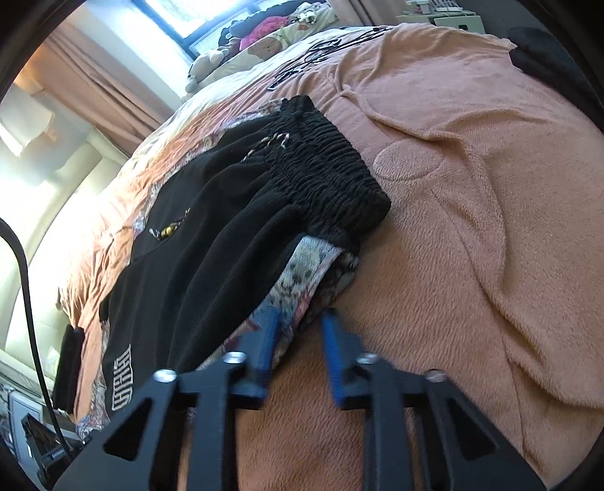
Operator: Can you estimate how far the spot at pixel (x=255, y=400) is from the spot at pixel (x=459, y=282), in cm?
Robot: 9.8cm
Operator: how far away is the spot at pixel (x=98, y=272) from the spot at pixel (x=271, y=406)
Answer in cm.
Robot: 81.5cm
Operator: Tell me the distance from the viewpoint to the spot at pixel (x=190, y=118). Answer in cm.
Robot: 72.1cm
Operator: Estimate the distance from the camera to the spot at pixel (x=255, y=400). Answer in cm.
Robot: 6.2cm
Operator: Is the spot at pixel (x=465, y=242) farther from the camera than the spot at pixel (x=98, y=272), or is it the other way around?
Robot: the spot at pixel (x=98, y=272)
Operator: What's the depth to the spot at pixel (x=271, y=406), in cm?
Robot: 10.9cm
